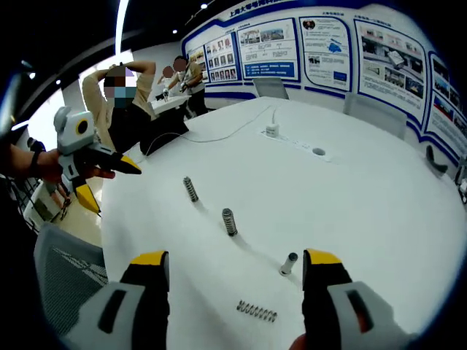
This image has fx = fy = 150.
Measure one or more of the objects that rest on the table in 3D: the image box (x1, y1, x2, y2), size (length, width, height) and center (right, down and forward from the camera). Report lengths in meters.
- metal bolt: [279, 252, 298, 276]; [0.013, 0.012, 0.057]; [0.065, 0.111, 0.155] m
- metal spring: [222, 209, 238, 236]; [0.012, 0.012, 0.057]; [-0.005, 0.074, 0.218] m

